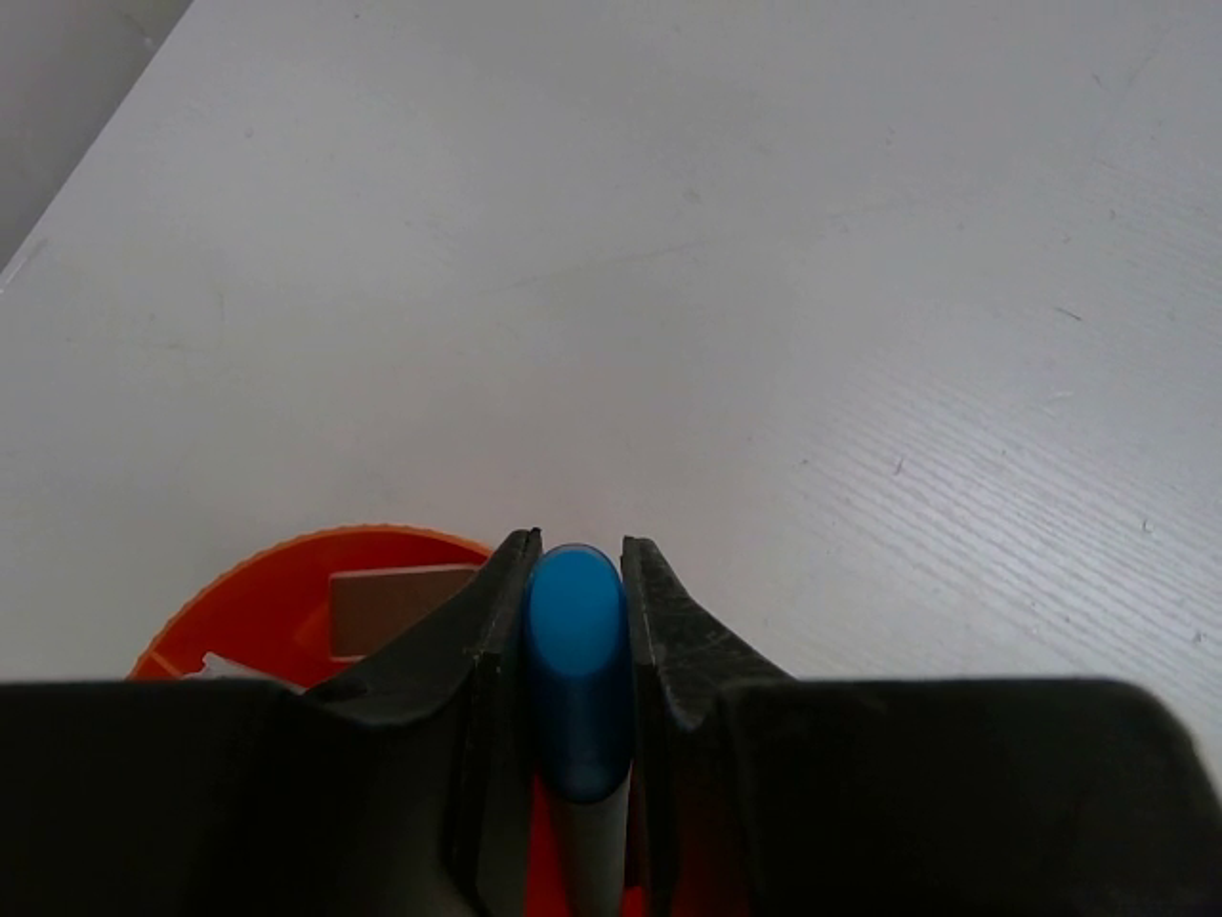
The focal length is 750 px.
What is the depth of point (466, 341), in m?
0.295
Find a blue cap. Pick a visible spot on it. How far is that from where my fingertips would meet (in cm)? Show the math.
Where the fingertips would meet: at (587, 551), depth ≈ 14.9 cm
Blue cap: at (579, 660), depth ≈ 10.3 cm
Forward = object depth − fingertip depth = 10.3 − 14.9 = -4.6 cm
Right of the fingertips ≈ 0.1 cm
Down from the fingertips ≈ 1.0 cm
Total distance = √(forward² + right² + down²) = √((-4.6)² + 0.1² + 1.0²) = 4.7 cm
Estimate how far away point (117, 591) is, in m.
0.290
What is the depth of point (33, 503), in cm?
29.9
